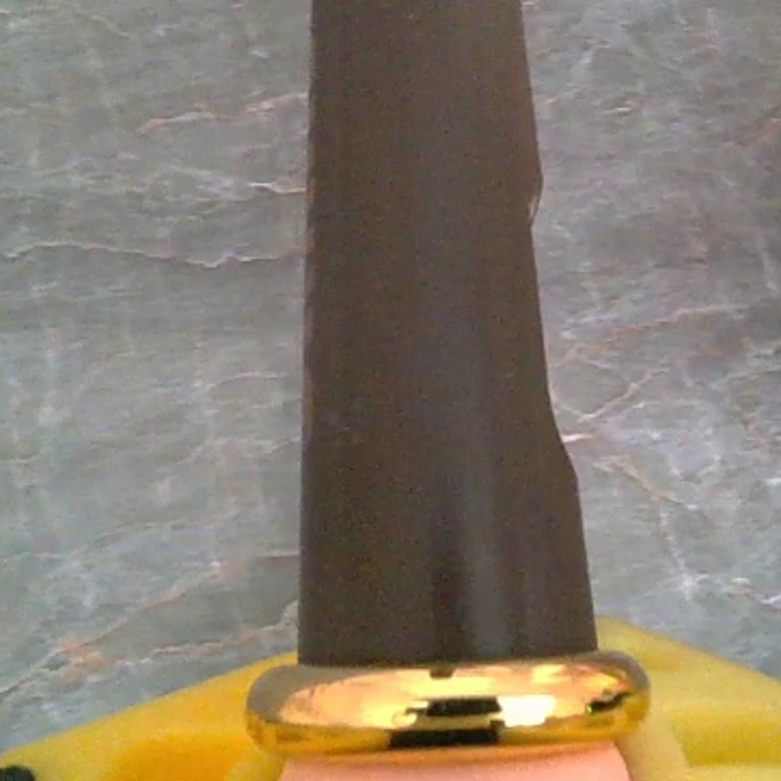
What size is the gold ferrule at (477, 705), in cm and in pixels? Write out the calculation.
Physical size ~ 2.8 cm
Edge pixels: (246, 715), (647, 698)
Size in the image = sqrt((647 - 246)**2 + (715 - 698)**2) = 401 px
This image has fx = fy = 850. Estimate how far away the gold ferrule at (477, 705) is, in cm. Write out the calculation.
Depth = focal length * physical size / size in the image = 850 * 2.8 / 401 = 5.9 cm
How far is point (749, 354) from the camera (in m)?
0.244
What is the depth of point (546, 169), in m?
0.249
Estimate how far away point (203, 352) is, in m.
0.215
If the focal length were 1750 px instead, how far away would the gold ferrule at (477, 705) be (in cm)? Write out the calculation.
Depth = focal length * physical size / size in the image = 1750 * 2.8 / 401 = 12.2 cm
